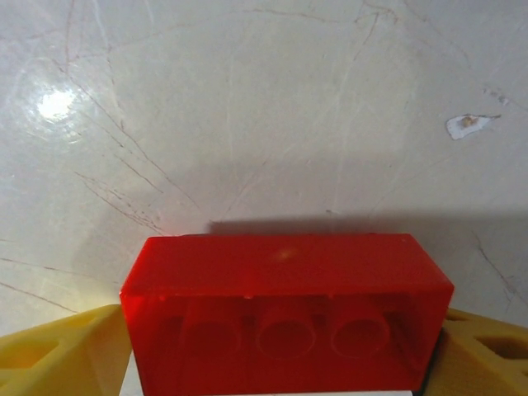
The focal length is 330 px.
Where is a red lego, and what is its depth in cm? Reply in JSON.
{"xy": [239, 313], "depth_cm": 6.6}
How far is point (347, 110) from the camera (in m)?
0.070
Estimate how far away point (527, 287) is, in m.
0.094
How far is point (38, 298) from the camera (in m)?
0.090
